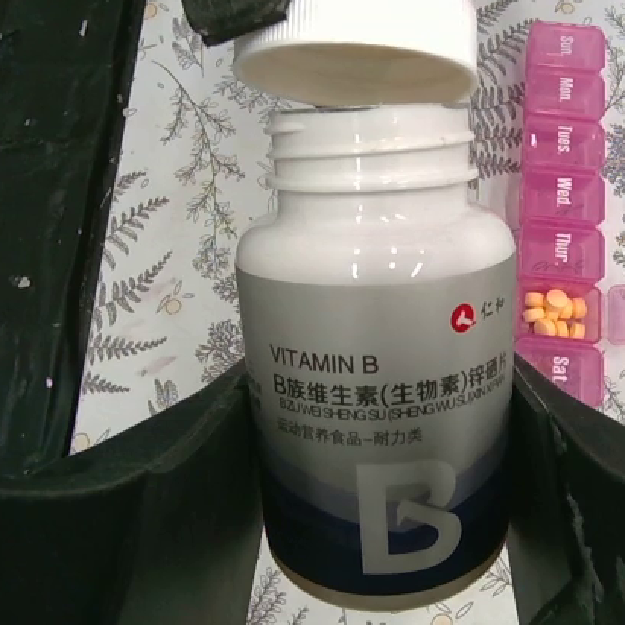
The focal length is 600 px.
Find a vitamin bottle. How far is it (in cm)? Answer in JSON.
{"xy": [379, 309], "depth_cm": 8.6}
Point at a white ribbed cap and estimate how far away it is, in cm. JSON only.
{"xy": [376, 31], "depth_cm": 8.0}
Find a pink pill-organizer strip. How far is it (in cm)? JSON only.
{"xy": [564, 146], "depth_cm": 29.2}
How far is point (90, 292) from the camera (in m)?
0.29
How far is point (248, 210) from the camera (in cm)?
30.1
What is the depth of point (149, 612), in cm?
7.1
